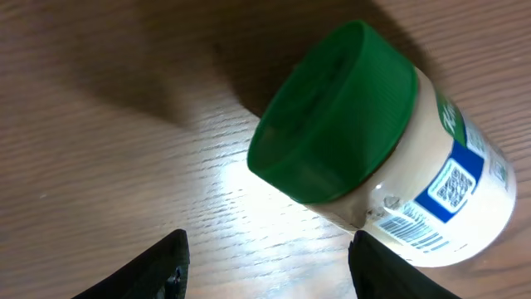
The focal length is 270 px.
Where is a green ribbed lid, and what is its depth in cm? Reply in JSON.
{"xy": [330, 129], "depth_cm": 8.1}
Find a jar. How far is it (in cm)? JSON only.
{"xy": [367, 148], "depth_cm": 8.2}
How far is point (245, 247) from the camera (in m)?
0.164
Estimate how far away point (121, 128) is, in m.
0.128
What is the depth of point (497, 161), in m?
0.101
